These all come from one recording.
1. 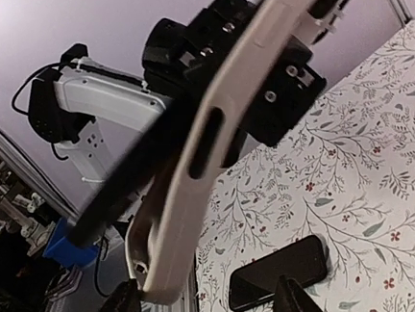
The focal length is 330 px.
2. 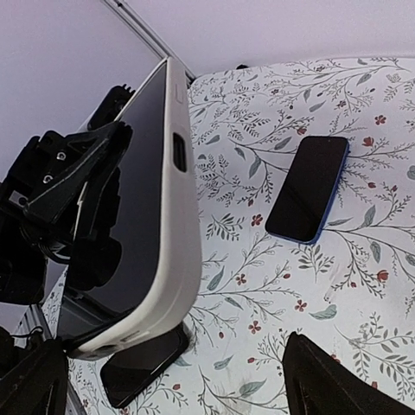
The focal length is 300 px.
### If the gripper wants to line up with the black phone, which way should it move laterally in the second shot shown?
Left

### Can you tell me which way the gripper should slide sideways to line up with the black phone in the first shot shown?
Right

